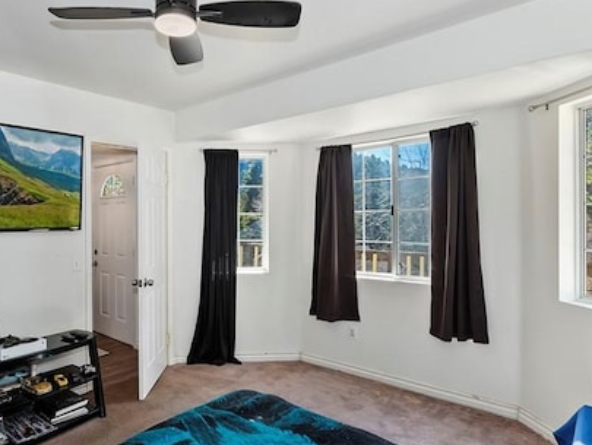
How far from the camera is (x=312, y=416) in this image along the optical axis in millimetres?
1991

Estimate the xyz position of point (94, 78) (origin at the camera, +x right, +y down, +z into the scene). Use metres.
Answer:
(-1.55, -1.10, 3.00)

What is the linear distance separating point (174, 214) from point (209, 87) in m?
1.38

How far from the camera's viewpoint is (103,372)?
3749 mm

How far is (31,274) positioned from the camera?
293cm

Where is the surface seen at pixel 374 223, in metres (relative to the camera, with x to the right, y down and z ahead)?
(0.71, 0.01, 4.10)

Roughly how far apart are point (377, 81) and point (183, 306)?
2.79 metres

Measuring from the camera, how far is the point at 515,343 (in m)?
3.39

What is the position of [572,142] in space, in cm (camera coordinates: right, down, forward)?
(176, -52, 300)

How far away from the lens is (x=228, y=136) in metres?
3.86

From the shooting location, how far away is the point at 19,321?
286 cm

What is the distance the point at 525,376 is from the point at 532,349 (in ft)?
0.78

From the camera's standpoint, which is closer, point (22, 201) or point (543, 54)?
point (543, 54)

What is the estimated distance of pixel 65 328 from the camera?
10.3 ft

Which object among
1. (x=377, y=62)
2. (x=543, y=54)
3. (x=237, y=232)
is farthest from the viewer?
(x=237, y=232)

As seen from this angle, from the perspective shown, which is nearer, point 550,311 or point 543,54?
point 543,54

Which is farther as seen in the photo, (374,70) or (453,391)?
(453,391)

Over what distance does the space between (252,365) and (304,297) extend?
2.85 ft

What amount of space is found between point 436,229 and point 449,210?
201mm

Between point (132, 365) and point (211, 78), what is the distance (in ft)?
9.35

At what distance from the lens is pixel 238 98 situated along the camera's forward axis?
11.7ft

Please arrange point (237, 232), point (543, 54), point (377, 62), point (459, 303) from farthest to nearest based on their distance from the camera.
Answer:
point (237, 232), point (459, 303), point (377, 62), point (543, 54)

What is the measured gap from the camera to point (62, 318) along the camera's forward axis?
3127 millimetres
